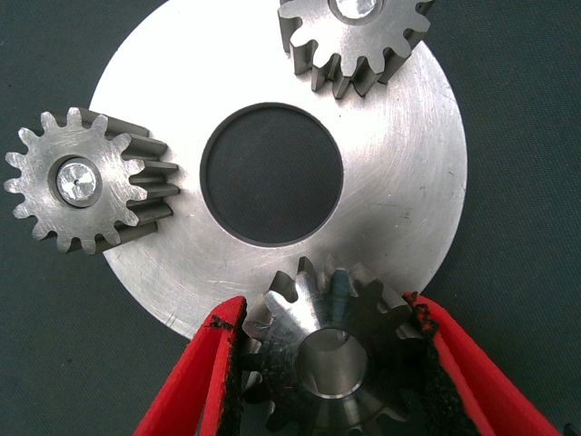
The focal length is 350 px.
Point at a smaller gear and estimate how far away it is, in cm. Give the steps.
Position in the image: (307, 368)
Endpoints: (249, 343), (419, 352)
Size in pixels = √((419 − 249)² + (352 − 343)²) = 170 px
True size ≈ 3.9 cm
Depth = focal length × true size ÷ size in pixels = 350 × 3.9 ÷ 170 = 8.0 cm
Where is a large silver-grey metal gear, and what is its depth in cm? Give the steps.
Position in the image: (92, 183)
Endpoints: (69, 250), (108, 118)
Size in pixels = √((108 − 69)² + (250 − 118)²) = 138 px
True size ≈ 4.1 cm
Depth = focal length × true size ÷ size in pixels = 350 × 4.1 ÷ 138 = 10.4 cm
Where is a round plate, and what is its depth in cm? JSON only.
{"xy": [192, 65], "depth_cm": 12.0}
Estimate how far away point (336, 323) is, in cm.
7.6
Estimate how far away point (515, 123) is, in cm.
12.7
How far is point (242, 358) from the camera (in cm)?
7.9
